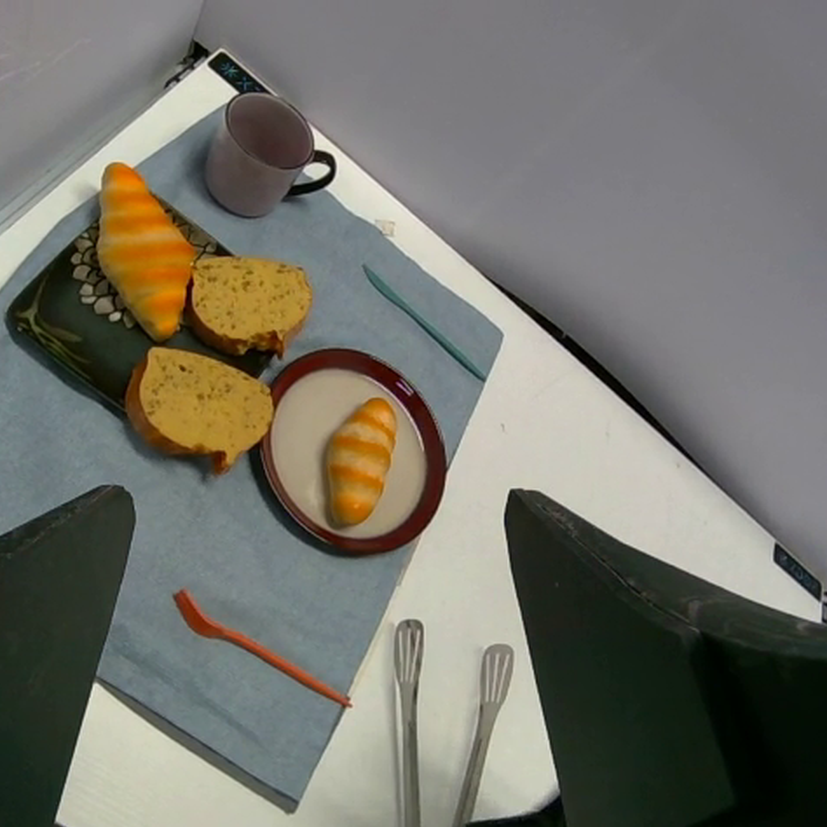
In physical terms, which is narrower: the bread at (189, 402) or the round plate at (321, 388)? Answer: the bread
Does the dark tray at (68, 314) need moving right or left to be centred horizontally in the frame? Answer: right
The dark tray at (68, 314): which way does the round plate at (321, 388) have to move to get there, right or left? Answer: left
